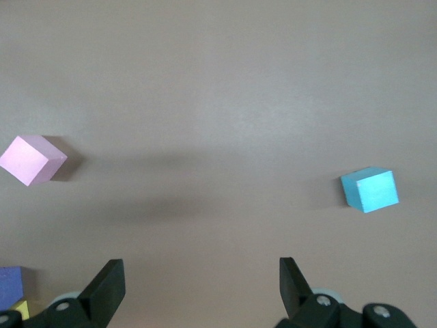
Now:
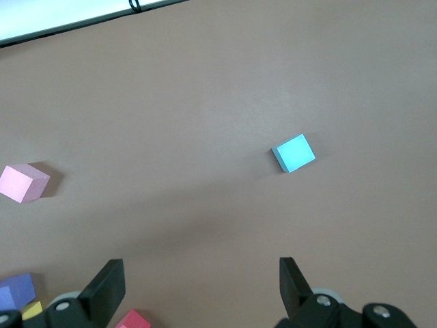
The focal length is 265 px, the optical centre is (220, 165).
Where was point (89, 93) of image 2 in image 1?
[134, 64]
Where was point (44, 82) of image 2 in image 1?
[81, 38]
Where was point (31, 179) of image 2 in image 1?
[46, 159]
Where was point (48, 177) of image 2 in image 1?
[64, 157]
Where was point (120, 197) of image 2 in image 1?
[149, 198]
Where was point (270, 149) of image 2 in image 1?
[339, 177]
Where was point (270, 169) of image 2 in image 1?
[334, 200]
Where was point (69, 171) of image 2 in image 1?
[91, 155]
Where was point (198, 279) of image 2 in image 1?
[222, 308]
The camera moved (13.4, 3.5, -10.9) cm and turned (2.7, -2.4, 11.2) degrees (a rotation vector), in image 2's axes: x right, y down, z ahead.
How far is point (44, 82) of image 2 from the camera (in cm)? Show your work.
In image 1: (81, 38)
Lens distortion: small
With the camera's turn undone = (81, 38) rotated by (-2.7, 2.4, -11.2) degrees = (77, 82)
Disparity in x = 77 − 44 = 33 px
Pixels from centre = 77 − 220 = -143 px
Depth = (focal length × move right − pixels from centre × move ahead) / disparity = (265 × 13.4 − (-143) × (-10.9)) / 33 = (3551 − 1558.7) / 33 = 1992.3 / 33 = 60.4 cm
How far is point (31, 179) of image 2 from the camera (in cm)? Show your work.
In image 1: (46, 159)
Lens distortion: small
With the camera's turn undone = (46, 159) rotated by (-2.7, 2.4, -11.2) degrees = (64, 203)
Disparity in x = 64 − 31 = 33 px
Pixels from centre = 64 − 220 = -156 px
Depth = (focal length × move right − pixels from centre × move ahead) / disparity = (265 × 13.4 − (-156) × (-10.9)) / 33 = (3551 − 1700.4) / 33 = 1850.6 / 33 = 56.1 cm
